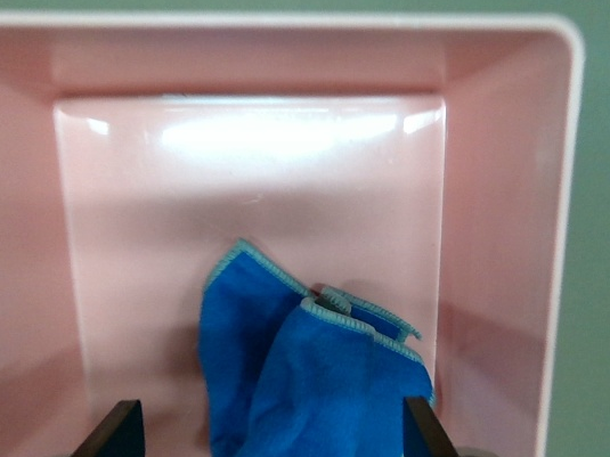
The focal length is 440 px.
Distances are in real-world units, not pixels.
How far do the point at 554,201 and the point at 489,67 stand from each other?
70 mm

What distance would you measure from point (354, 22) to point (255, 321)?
166 millimetres

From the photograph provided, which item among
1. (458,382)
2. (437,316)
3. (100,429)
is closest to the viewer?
(100,429)

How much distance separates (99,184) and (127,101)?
48 millimetres

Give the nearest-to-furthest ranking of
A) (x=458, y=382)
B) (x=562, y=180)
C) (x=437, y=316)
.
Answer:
1. (x=562, y=180)
2. (x=458, y=382)
3. (x=437, y=316)

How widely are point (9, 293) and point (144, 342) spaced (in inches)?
3.44

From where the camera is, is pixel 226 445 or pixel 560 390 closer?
pixel 226 445

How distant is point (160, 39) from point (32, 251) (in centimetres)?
12.7

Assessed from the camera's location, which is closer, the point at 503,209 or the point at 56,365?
the point at 503,209

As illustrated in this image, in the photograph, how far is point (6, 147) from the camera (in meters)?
0.20

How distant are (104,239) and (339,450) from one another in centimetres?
17.6

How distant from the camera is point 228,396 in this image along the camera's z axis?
24.8 centimetres

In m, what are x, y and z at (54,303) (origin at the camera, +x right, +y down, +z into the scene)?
(-0.133, 0.040, 0.232)

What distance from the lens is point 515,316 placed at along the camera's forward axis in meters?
0.20

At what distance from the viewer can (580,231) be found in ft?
0.90

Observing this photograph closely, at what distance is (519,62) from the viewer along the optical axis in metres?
0.18

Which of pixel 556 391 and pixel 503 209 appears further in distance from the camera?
pixel 556 391

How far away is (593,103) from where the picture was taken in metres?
0.26

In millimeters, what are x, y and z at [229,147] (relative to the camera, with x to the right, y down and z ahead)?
(-42, -45, 250)

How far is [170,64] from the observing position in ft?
0.61

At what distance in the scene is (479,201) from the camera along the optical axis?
0.23 m

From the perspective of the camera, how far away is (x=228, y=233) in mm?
258

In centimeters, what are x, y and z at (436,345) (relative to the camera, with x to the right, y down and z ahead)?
(8.5, 7.6, 28.2)
